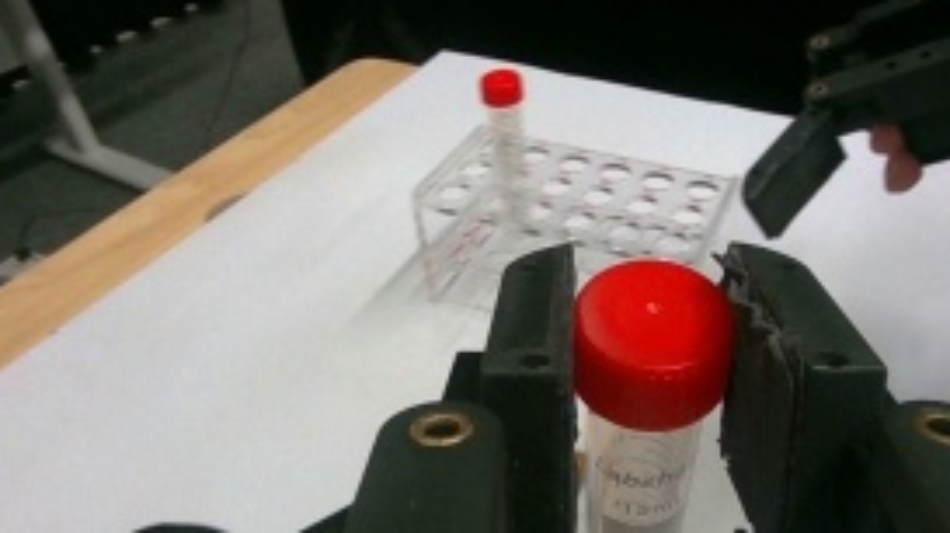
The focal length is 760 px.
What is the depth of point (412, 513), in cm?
5.8
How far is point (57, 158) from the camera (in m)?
1.75
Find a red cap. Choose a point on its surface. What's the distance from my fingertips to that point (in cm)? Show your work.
Where the fingertips would meet: at (641, 336), depth ~ 11.4 cm
Red cap: at (652, 329), depth ~ 8.5 cm
Forward = object depth - fingertip depth = 8.5 - 11.4 = -2.9 cm
Right of the fingertips ~ -0.1 cm
Down from the fingertips ~ -0.3 cm
Straight-line distance = sqrt(forward**2 + right**2 + down**2) = sqrt((-2.9)**2 + (-0.1)**2 + (-0.3)**2) = 2.9 cm
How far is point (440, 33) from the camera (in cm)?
139.3
